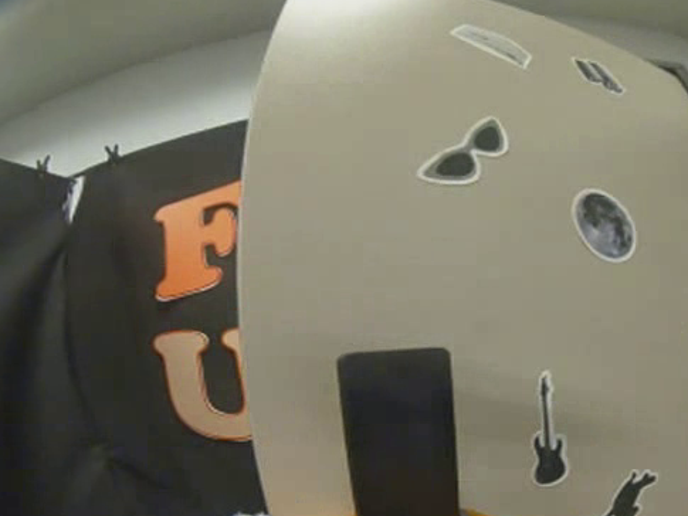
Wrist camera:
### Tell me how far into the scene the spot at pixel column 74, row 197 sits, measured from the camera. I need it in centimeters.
Around 134.7 centimeters.

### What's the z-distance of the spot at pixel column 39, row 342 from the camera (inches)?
Around 42.4 inches.

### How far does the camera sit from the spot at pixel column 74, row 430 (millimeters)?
Around 1030 millimeters.

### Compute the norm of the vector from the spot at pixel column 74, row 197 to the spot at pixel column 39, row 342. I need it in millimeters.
Around 553 millimeters.

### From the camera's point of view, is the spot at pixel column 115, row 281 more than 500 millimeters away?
Yes.

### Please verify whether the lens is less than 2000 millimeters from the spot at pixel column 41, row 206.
Yes.

